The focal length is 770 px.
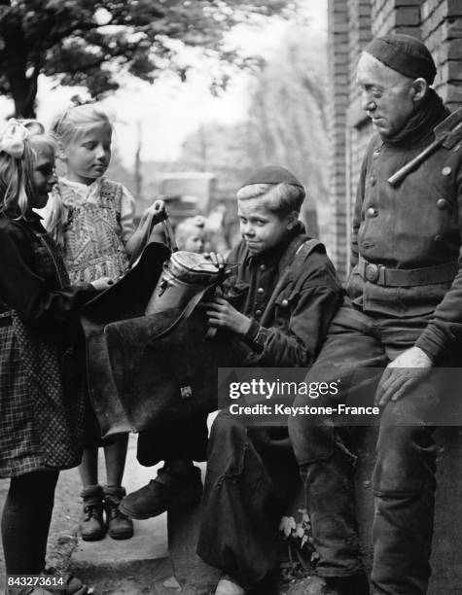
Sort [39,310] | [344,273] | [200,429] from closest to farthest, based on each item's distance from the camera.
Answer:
[39,310] → [200,429] → [344,273]

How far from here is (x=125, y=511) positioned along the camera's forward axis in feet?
10.3

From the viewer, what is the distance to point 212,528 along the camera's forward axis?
2.83 metres

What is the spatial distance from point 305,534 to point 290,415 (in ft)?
1.66

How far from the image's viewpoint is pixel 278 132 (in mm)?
48531

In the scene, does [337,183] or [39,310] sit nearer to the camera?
[39,310]

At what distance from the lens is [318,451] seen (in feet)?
8.98

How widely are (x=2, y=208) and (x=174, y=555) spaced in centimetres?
158

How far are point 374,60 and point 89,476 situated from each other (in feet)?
7.06

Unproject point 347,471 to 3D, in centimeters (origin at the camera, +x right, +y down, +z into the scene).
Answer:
(43, 64, 283)

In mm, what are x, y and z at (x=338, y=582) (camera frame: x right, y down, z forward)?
(375, 992, 2662)

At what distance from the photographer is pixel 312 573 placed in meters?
2.97

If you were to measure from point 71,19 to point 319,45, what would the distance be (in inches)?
1662

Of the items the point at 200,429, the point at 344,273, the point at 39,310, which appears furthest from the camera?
the point at 344,273

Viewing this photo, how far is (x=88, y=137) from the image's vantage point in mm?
3270

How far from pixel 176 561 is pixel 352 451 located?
900 millimetres

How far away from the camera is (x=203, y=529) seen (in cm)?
284

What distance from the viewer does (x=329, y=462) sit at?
2758mm

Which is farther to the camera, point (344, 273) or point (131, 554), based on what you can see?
point (344, 273)

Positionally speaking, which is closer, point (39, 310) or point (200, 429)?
point (39, 310)

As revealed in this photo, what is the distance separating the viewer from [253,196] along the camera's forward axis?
314 centimetres

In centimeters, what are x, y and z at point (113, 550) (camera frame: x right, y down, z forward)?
(-51, 111, 334)

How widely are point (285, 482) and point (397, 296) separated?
0.87m
